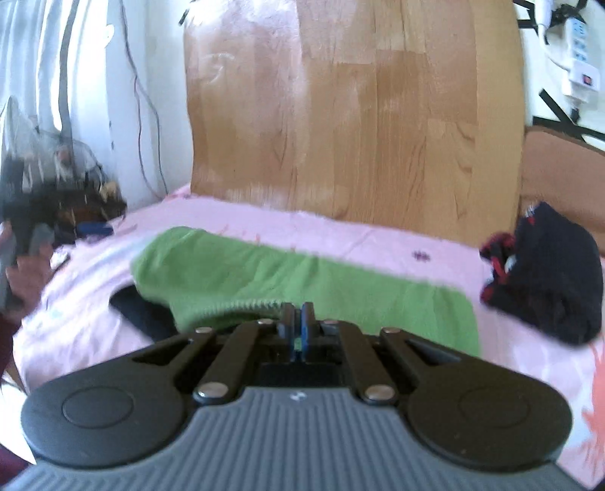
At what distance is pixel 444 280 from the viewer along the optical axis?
37.3 cm

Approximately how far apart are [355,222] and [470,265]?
256 mm

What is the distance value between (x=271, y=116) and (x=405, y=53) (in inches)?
12.51

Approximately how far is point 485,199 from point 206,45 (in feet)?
2.387

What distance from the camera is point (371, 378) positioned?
0.063m

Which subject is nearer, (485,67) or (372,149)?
(485,67)

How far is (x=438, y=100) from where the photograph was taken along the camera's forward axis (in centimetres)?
40.5

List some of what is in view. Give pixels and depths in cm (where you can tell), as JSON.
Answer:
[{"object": "dark garment", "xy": [140, 315]}, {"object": "wooden headboard", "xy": [359, 113], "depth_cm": 49.3}, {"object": "green garment", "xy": [287, 280]}, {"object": "pink patterned bedsheet", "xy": [408, 246], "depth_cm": 47.8}]

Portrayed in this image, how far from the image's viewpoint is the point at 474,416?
0.044m

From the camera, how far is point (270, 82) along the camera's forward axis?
0.558m

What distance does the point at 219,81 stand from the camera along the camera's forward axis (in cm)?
62.5

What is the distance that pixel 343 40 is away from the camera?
0.438m

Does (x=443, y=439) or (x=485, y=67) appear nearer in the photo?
(x=443, y=439)

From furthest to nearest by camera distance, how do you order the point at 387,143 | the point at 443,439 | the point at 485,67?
the point at 387,143, the point at 485,67, the point at 443,439

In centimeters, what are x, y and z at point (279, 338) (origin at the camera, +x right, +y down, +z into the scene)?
(-0.5, 3.1, 9.8)

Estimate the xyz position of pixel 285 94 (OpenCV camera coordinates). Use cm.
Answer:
(-1.7, -32.2, 55.5)

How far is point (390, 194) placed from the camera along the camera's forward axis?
0.525 meters

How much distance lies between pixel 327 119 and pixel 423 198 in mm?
239
